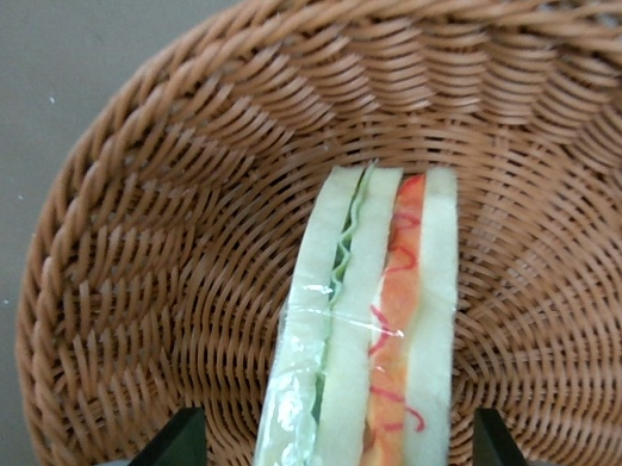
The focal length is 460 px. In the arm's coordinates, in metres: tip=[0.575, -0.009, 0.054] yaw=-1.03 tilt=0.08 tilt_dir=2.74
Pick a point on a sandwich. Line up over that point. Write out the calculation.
Sandwich: pixel (360, 370)
Where the gripper would land: (343, 416)
Error right in the picture ≈ 0.009 m
Error up in the picture ≈ 0.033 m
Picture right, in the arm's axes = (cos(yaw), sin(yaw)) = (cos(-1.03), sin(-1.03)) = (0.515, -0.857)
Picture up, in the arm's axes = (-sin(yaw), cos(yaw)) = (0.857, 0.515)
Move = error right · picture right + error up · picture up = 0.009 · (0.515, -0.857) + 0.033 · (0.857, 0.515) = (0.033, 0.009) m
Goal = tip + move = (0.575, -0.009) + (0.033, 0.009) = (0.608, 0.000) m
Length of the move = √(0.033² + 0.009²) = 0.034 m
Already lined up (within 0.02 m)? 0.034 ≥ 0.02, so no
